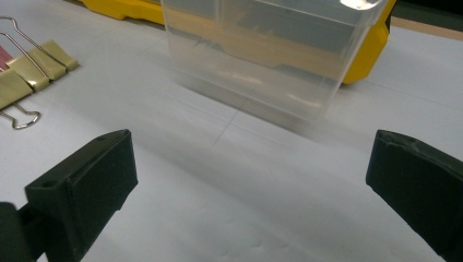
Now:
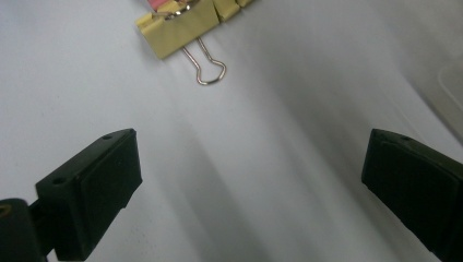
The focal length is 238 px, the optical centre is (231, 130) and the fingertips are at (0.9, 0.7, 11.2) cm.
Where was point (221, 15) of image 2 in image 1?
[32, 85]
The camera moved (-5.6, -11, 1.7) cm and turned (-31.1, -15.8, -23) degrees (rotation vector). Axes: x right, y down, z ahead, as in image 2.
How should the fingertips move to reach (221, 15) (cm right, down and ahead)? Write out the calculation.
Match in image 1: (32, 85)
Lens distortion: small
Corrected for the turn = (32, 85) rotated by (31.1, 15.8, 23) degrees = (138, -140)
Parallax in y = -140 - 15 = -155 px
Pixels from centre = -140 - 130 = -270 px
Depth = (focal length · move down - pixels from centre · move ahead) / parallax = (238 · (-11) - (-270) · 1.7) / (-155) = (-2618 - (-459)) / (-155) = -2159 / (-155) = 13.9 cm
Right of the camera = (x - centre x) · depth / focal length = (221 - 231) · 13.9 / 238 = -0.6 cm
Down from the camera = (y - centre y) · depth / focal length = (15 - 130) · 13.9 / 238 = -6.7 cm
Offset = (right, down, depth) - fingertips = (-0.6, -6.7, 13.9) - (0.9, 0.7, 11.2) = (-1.5, -7.4, 2.7) cm
Between the fingers? no
